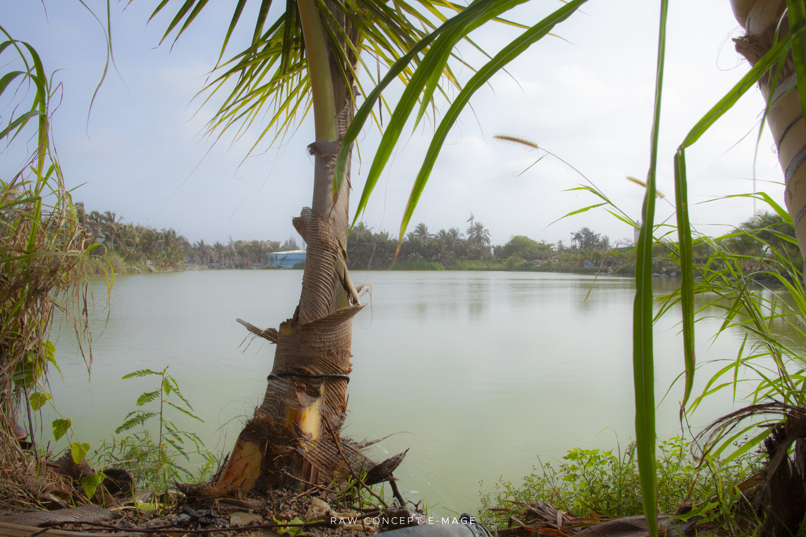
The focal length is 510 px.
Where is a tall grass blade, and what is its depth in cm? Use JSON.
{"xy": [684, 266], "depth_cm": 91.3}
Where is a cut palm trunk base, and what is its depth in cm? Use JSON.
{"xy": [308, 365], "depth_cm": 218.6}
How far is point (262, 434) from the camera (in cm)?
206.4
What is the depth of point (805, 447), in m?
1.347
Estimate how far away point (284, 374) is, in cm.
217.0
